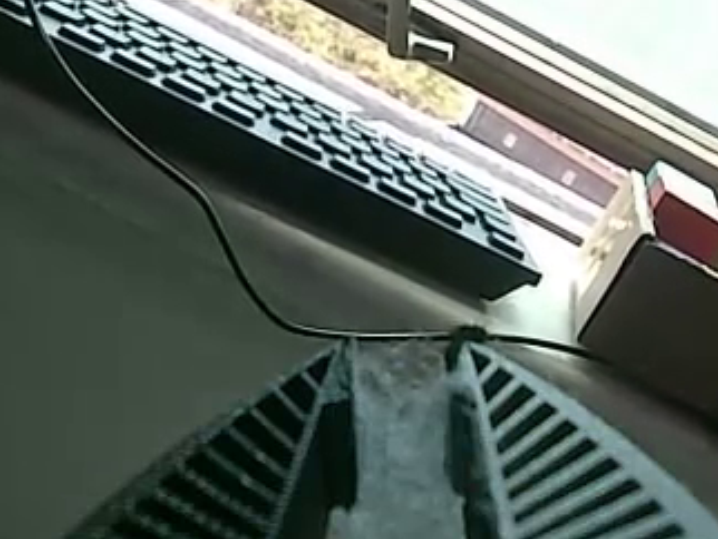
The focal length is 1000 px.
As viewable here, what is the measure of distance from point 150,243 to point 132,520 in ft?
0.976

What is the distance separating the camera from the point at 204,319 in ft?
1.335

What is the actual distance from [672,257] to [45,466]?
0.902 feet

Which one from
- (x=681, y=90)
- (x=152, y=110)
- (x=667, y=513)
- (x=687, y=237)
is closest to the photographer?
(x=667, y=513)

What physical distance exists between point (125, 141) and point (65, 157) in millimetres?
27

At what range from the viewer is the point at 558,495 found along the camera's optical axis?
101 millimetres

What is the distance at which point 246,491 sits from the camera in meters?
0.106

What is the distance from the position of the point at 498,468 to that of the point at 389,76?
27.42 inches

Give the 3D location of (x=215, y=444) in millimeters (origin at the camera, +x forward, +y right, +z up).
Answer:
(114, -16, -19)

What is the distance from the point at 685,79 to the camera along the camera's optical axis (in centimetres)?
74.3

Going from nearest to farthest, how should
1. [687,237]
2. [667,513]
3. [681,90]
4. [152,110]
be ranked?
[667,513]
[152,110]
[687,237]
[681,90]

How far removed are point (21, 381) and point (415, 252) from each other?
17.6 centimetres

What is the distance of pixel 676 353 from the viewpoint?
0.376 m

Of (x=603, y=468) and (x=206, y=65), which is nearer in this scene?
(x=603, y=468)

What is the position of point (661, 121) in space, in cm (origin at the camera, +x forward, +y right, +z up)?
(75.1, 23.0, 11.3)

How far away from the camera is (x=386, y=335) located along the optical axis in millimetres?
365

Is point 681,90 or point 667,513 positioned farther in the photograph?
point 681,90

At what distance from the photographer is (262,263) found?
36.5 cm

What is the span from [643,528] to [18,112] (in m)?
0.324

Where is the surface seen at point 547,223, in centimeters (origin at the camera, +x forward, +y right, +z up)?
(53.4, 10.1, 2.4)

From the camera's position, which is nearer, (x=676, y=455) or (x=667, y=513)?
(x=667, y=513)

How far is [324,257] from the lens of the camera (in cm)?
36.8

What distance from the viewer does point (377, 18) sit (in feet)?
2.409
